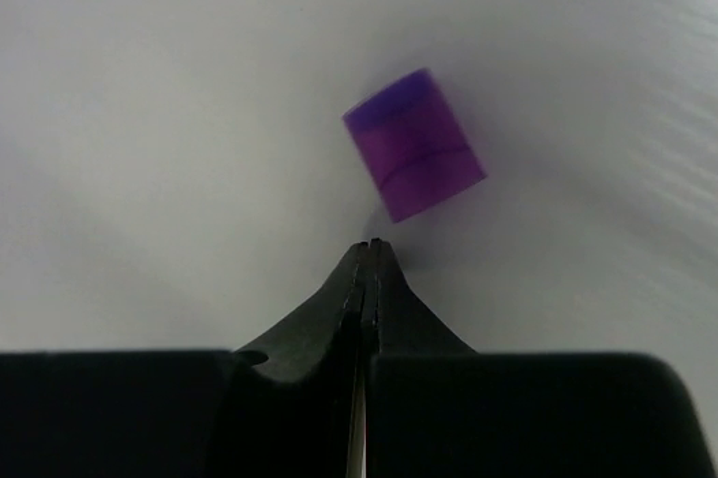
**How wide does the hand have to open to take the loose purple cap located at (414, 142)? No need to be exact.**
around 1 in

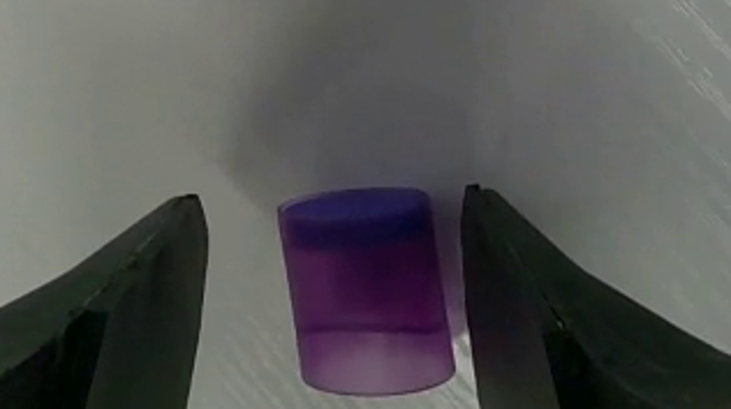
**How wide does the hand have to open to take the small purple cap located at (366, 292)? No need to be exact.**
around 1 in

